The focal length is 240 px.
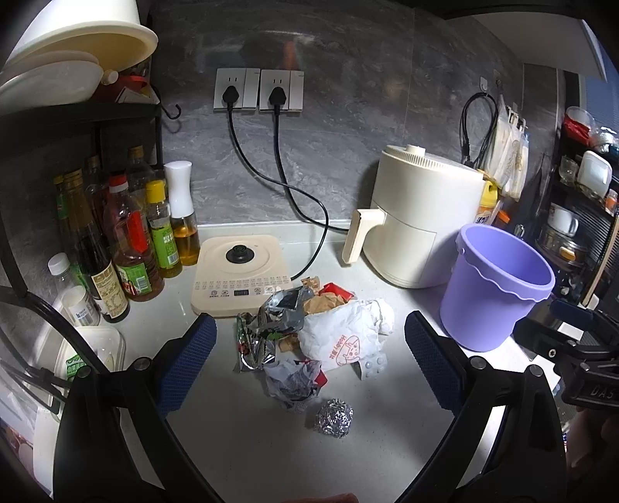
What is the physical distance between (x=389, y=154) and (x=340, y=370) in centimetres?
38.4

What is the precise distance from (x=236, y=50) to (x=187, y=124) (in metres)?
0.179

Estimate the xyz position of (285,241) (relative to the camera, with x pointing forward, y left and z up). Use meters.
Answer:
(0.563, 0.054, 0.017)

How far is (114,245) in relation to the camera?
0.938 ft

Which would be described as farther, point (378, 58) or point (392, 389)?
point (378, 58)

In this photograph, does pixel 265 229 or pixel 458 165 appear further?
pixel 265 229

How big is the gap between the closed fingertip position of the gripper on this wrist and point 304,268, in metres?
0.357

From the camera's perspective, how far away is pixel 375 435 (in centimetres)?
20.6

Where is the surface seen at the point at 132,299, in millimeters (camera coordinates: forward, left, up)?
(340, 321, -93)

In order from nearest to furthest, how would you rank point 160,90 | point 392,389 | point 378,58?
point 392,389 < point 160,90 < point 378,58

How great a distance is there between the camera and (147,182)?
0.337 m

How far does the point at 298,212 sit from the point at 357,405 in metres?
0.412

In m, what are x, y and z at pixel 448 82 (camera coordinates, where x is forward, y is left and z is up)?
(0.444, -0.380, 0.452)

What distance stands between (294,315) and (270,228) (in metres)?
0.311

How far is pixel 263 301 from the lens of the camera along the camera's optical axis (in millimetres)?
357

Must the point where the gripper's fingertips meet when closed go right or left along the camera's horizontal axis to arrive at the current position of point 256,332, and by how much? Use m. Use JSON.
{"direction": "left", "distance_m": 0.060}

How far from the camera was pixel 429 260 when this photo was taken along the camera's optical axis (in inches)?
15.89

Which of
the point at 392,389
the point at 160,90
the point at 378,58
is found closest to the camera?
the point at 392,389

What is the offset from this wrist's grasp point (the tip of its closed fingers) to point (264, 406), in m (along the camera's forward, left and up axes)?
(0.104, 0.053, -0.154)

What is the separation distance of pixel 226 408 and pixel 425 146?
27.23 inches

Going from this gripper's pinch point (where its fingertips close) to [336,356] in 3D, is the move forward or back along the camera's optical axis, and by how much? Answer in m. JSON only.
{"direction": "forward", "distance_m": 0.147}

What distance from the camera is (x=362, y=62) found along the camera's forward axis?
393 millimetres

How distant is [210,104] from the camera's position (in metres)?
0.375

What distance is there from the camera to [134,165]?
33.1cm

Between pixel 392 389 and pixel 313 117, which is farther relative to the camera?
pixel 313 117

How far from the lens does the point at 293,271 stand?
1.558 ft

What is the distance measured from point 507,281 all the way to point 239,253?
442mm
